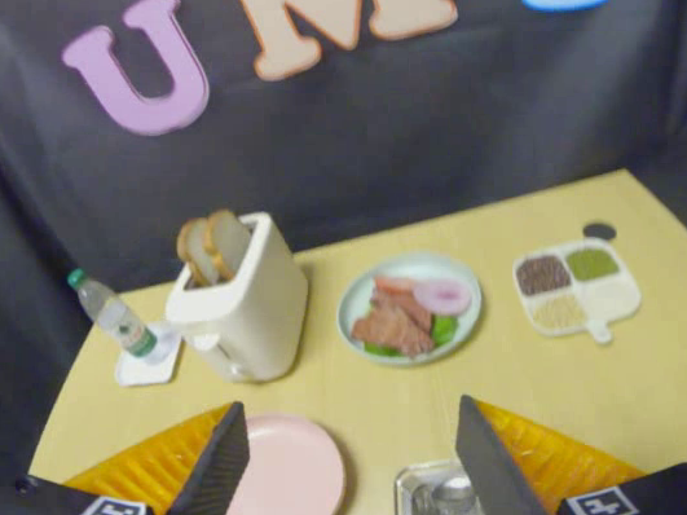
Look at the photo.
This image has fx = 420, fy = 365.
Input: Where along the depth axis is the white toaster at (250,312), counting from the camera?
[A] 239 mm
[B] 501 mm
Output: B
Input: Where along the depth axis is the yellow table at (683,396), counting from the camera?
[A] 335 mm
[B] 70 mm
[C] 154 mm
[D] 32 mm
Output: A
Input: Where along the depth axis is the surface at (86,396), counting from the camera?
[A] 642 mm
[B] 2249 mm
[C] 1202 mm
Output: A
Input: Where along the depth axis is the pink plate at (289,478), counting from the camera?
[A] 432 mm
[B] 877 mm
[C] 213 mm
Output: A
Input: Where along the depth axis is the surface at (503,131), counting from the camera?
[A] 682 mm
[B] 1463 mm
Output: A
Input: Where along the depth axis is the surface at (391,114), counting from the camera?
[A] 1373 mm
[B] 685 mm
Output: B
